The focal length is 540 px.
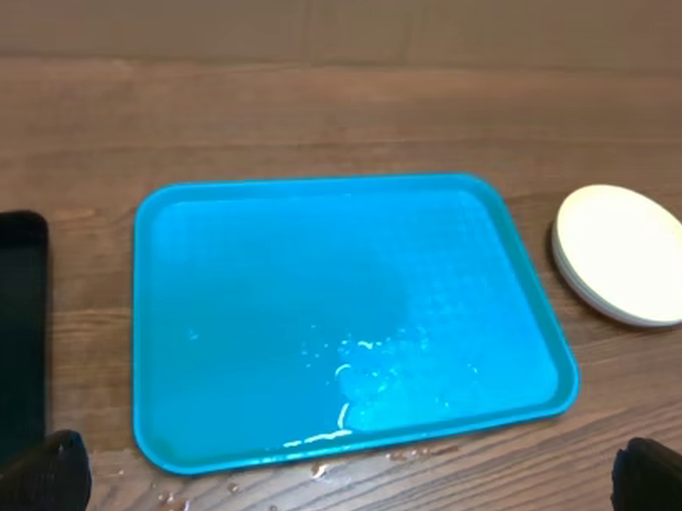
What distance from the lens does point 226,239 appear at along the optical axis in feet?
1.863

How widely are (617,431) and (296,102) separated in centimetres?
53.0

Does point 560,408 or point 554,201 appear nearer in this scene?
point 560,408

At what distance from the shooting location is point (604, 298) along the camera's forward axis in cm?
57.4

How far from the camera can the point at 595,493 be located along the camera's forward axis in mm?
474

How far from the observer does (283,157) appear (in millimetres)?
653

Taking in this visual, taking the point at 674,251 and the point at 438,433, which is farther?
the point at 674,251

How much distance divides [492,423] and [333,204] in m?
0.287

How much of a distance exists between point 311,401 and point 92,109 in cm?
43.8

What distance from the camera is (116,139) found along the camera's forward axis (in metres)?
0.628

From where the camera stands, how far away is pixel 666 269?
627mm

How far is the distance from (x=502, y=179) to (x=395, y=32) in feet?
0.843

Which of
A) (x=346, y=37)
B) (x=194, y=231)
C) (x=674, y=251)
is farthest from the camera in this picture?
(x=346, y=37)

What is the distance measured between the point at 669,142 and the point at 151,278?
2.427 feet

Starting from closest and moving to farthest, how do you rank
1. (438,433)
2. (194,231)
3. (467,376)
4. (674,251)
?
1. (438,433)
2. (467,376)
3. (194,231)
4. (674,251)

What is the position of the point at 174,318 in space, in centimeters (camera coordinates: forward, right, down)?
(50.9, -15.5, 5.9)

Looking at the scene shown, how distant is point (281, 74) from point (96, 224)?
32.8 cm

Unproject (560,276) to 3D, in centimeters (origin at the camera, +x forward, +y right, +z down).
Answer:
(61.0, 25.0, 2.4)

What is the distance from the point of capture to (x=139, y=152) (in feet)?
2.041

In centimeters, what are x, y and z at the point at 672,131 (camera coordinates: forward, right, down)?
(80.5, 49.9, -18.7)

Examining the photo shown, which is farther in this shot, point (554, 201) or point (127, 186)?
point (554, 201)

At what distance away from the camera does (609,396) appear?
0.531 meters

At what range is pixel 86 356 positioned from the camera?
0.478 m
